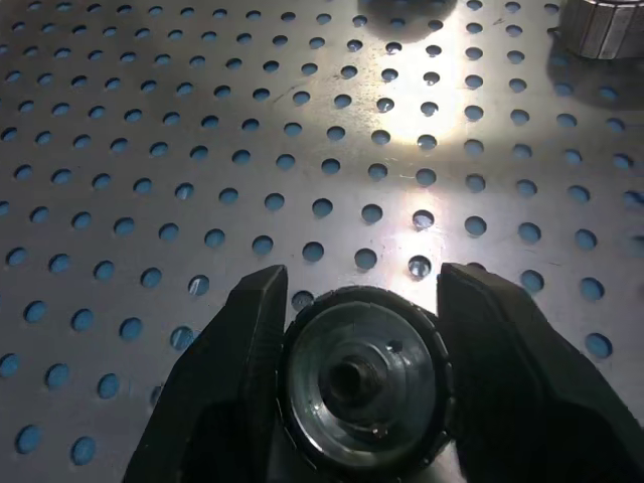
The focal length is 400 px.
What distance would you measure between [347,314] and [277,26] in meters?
0.140

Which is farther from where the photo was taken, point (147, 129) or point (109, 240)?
point (147, 129)

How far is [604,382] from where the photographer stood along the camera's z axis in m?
0.062

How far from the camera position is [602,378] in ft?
0.204

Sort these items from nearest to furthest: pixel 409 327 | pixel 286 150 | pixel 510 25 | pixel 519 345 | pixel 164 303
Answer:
pixel 519 345, pixel 409 327, pixel 164 303, pixel 286 150, pixel 510 25

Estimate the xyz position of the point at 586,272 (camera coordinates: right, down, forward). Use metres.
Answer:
(0.076, 0.008, 0.113)

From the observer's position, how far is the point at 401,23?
170mm

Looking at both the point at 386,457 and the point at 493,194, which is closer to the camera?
the point at 386,457

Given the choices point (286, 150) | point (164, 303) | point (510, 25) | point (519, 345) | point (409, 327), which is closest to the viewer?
point (519, 345)

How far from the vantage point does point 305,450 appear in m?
0.082

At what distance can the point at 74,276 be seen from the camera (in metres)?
0.126

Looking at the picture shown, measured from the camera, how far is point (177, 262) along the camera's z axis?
0.409 feet

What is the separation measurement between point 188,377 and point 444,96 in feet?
0.433

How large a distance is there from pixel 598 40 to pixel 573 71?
1.2cm

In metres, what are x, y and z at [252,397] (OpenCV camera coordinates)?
(-0.012, 0.025, 0.065)

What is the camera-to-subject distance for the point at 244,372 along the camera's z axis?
64 mm

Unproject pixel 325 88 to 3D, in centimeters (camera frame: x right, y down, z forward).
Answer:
(0.1, -6.1, 15.4)

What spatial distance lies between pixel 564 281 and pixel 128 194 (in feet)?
0.469

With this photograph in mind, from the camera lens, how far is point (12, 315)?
123mm

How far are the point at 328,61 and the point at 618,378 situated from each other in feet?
0.473

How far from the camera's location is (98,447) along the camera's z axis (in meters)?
0.102

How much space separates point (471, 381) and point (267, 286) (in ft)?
0.161

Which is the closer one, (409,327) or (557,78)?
(409,327)
